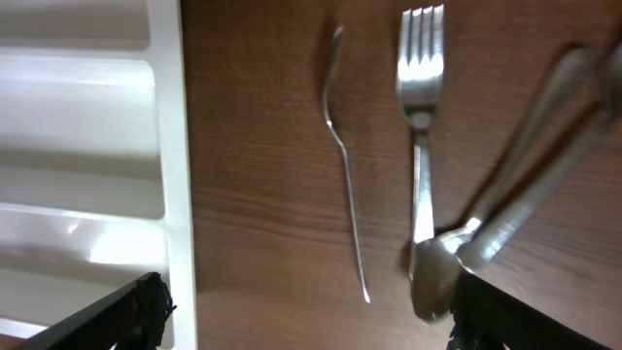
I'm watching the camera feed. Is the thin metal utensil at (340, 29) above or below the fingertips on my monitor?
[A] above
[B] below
[A]

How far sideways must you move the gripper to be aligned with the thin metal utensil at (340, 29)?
Right by 2.0 cm

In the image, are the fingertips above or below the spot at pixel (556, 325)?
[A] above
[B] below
[A]

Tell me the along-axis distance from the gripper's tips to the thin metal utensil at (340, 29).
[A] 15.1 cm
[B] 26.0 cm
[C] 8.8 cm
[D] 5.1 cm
[A]

